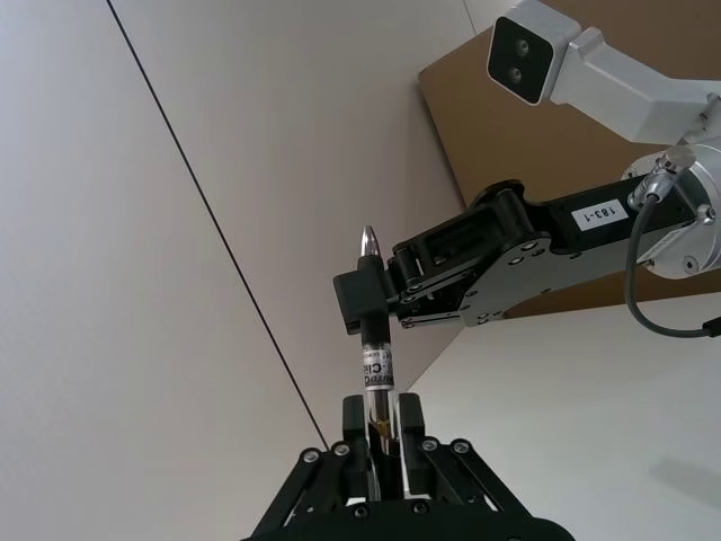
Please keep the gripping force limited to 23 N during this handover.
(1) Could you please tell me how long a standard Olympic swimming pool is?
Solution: 50 metres
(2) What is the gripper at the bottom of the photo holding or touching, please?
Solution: A pen with a clear barrel
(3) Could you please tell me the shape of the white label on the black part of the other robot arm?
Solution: Rectangular
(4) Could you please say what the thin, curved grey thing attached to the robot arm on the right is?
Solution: A cable
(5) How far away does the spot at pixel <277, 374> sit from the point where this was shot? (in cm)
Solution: 56.9
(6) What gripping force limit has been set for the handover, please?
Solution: 23 N
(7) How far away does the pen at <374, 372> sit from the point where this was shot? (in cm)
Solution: 17.1
